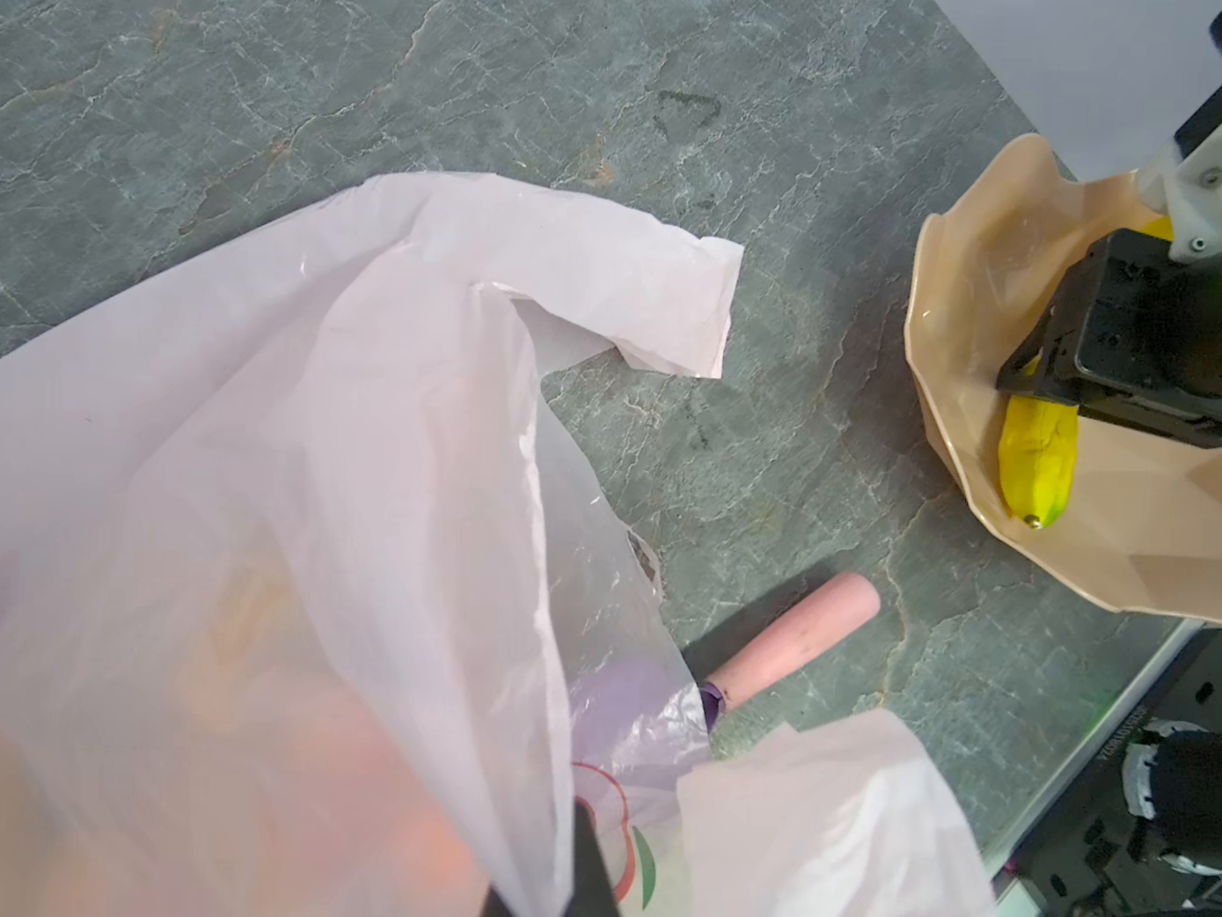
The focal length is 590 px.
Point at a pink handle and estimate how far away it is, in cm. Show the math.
Pixel: (839, 607)
Opposite edges: (721, 691), (870, 584)
Size in pixels = √((870 - 721)² + (691 - 584)²) = 183 px
Actual size ≈ 9.2 cm
Distance = focal length × actual size / size in pixels = 590 × 9.2 / 183 = 29.7 cm
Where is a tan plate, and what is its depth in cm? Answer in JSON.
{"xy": [1168, 526], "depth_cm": 32.9}
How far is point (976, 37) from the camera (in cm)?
43.5
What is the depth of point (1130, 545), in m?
0.327
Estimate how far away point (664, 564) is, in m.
0.306
